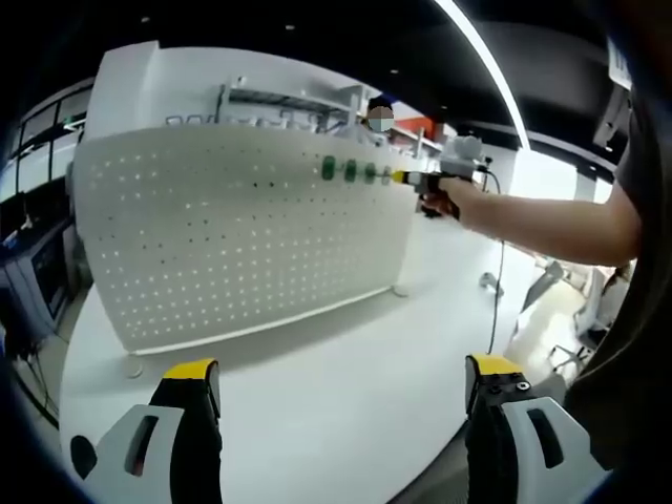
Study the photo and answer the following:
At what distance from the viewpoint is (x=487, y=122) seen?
331.5cm

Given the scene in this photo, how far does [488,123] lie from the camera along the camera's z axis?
10.940ft

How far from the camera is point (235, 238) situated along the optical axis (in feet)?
1.057

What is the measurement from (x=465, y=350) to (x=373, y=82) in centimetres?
383.6

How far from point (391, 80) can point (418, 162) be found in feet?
11.108

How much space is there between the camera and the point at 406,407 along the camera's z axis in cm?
29.1

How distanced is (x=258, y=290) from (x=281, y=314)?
0.281ft

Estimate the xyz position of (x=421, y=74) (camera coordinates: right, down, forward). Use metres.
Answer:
(1.220, -2.721, 2.319)

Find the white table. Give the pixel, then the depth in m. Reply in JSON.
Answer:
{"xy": [316, 410], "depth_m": 0.277}

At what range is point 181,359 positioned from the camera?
0.967 feet

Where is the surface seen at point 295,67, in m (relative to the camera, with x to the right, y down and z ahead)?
(-0.586, -2.513, 2.130)

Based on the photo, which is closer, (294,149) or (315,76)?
(294,149)

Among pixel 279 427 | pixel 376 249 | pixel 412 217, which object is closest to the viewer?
pixel 279 427

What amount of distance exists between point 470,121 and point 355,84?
271.4 cm

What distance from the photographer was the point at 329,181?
1.257ft

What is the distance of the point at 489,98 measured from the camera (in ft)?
7.857

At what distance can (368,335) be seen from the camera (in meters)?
0.455

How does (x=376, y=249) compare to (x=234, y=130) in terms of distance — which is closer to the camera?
(x=234, y=130)
